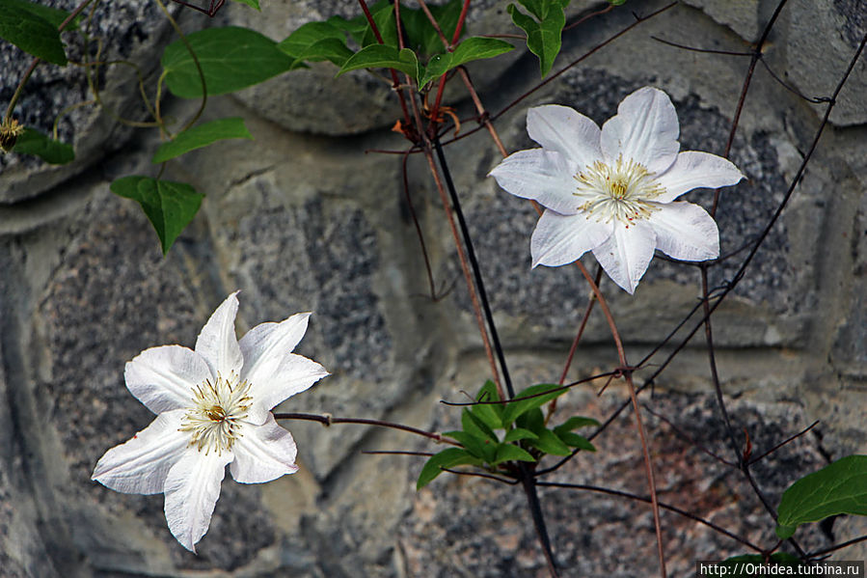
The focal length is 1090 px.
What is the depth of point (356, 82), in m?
0.67
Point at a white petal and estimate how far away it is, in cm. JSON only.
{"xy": [194, 494], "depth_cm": 50.8}
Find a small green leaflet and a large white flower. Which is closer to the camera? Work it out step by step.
Small green leaflet: at (223, 61), depth ≈ 60.9 cm
Large white flower: at (210, 417), depth ≈ 51.5 cm
Compare the depths: 51.5 < 60.9
Closer: large white flower
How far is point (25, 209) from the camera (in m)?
0.68
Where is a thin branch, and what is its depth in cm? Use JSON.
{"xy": [475, 268], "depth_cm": 56.0}
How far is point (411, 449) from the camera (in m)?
0.72
